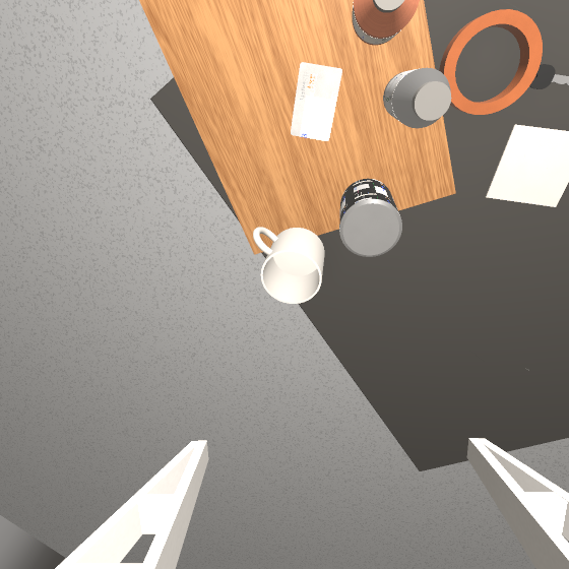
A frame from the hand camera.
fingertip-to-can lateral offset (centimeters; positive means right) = +7.7
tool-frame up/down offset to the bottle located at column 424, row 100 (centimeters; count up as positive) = +15.1
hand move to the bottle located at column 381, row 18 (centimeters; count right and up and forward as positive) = [+6.8, +23.1, +29.4]
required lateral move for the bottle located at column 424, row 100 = right
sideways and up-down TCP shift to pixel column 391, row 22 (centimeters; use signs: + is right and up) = [+7.9, +22.9]
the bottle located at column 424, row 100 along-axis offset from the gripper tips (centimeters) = 25.3
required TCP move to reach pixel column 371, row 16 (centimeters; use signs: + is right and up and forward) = [+5.9, +23.4, +29.7]
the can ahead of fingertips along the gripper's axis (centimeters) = 34.3
